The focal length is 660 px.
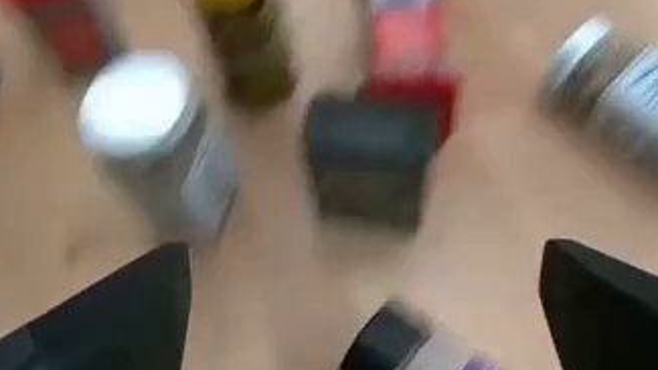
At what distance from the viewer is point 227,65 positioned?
34.9 centimetres

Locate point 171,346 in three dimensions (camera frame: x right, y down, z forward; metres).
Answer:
(-0.022, 0.023, 0.093)

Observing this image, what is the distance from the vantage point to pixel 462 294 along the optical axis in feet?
1.097

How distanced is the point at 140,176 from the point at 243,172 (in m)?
0.098

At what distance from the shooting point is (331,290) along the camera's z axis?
1.114 feet

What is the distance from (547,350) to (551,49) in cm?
17.8

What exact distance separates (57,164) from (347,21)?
0.648ft

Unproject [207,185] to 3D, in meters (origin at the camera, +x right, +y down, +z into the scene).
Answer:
(-0.059, 0.000, 0.314)

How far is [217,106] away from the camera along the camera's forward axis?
393 mm

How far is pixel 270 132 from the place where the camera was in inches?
15.06

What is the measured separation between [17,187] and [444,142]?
9.76 inches

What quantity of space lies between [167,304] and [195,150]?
0.666ft

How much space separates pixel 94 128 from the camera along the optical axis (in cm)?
26.6

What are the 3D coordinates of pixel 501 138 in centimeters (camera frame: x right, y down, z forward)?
(9.5, -2.6, 37.1)

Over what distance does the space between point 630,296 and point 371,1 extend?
0.273 m

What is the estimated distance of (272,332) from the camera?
0.332 metres

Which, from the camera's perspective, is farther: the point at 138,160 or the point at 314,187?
the point at 314,187

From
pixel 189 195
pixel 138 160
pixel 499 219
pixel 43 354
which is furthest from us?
pixel 499 219

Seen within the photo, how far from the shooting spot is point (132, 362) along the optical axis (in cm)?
7.9

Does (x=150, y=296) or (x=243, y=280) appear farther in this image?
(x=243, y=280)

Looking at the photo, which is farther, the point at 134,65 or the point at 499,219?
the point at 499,219

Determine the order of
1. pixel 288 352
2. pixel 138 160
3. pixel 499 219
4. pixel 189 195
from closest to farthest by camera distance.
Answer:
1. pixel 138 160
2. pixel 189 195
3. pixel 288 352
4. pixel 499 219

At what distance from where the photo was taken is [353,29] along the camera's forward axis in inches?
16.17
